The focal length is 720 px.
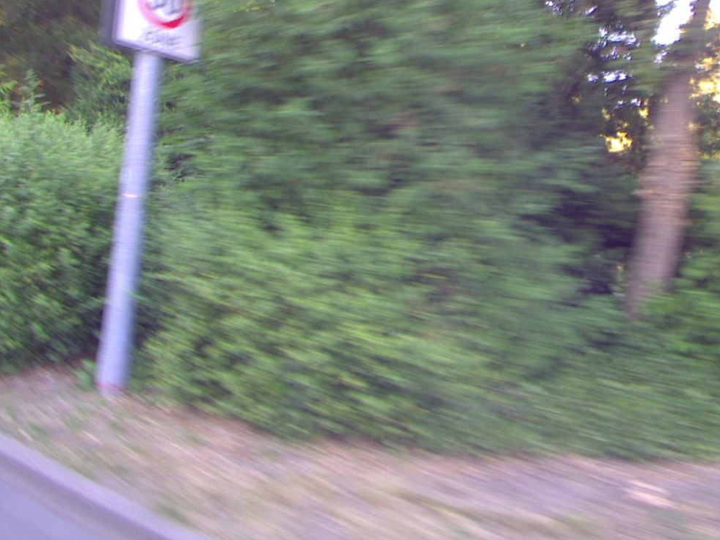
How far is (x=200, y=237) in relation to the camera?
5131 mm

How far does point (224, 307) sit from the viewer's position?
15.6 feet

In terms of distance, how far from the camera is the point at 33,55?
15060 millimetres

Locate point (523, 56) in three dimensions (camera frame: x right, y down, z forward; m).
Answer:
(1.29, -1.64, 5.56)

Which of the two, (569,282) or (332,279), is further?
(569,282)

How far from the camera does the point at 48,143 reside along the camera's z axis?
7209mm

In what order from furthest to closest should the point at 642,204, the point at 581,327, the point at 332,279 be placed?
1. the point at 642,204
2. the point at 581,327
3. the point at 332,279

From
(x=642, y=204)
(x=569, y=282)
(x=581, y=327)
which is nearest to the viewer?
(x=581, y=327)

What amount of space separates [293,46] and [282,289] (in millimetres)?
1888

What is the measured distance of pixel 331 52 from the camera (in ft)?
15.1

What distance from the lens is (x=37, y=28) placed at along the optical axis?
16333 millimetres

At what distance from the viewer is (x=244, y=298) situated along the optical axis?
15.4 ft

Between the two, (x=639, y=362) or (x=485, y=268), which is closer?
(x=485, y=268)

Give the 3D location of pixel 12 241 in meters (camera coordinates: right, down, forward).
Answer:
(-2.41, -0.21, 5.48)

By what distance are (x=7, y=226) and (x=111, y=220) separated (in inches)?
39.9

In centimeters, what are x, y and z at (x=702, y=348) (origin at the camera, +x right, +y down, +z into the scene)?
(289, 65, 585)

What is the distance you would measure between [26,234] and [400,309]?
112 inches

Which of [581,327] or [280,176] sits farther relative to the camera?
[581,327]

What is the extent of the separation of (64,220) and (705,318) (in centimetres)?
507

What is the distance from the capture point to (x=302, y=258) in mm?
4819

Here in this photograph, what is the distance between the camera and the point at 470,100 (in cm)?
518

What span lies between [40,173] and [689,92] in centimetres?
531

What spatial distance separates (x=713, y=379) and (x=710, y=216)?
1.45 meters
